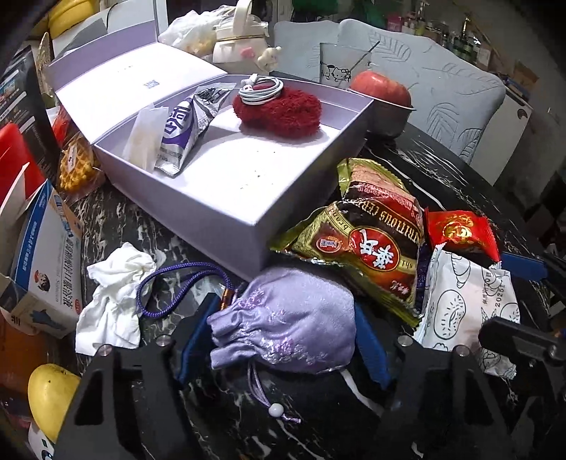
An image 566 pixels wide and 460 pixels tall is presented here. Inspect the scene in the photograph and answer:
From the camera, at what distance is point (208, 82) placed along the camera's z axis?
23.3 centimetres

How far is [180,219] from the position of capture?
0.122 metres

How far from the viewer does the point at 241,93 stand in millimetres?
195

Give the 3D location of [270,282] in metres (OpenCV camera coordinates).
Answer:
(-0.005, 0.020, 0.097)

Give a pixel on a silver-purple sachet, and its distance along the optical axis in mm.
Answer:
(183,131), 180 mm

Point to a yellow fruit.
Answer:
[48,395]

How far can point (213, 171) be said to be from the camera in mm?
190

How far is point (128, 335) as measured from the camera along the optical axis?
98 mm

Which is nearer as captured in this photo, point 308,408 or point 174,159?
point 308,408

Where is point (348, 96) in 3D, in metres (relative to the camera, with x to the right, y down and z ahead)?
(0.077, -0.165, 0.203)

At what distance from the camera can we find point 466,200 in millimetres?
185

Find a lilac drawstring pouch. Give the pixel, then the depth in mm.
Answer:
(286,329), 84 mm

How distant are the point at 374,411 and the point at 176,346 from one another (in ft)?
0.354

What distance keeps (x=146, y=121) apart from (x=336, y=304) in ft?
0.712

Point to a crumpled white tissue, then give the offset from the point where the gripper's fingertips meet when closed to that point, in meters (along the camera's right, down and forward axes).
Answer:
(114, 300), offset (-0.104, 0.003, -0.029)

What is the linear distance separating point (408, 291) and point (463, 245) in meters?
0.079

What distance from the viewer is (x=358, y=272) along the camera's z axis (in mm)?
94

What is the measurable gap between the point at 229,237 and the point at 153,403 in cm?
7.7

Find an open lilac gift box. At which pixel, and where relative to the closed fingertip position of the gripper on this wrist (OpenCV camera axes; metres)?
(240, 166), offset (-0.039, -0.104, 0.063)

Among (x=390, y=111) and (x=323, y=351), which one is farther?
(x=390, y=111)

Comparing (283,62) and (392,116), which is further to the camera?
(283,62)

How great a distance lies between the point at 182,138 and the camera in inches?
7.14

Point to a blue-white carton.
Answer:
[42,261]
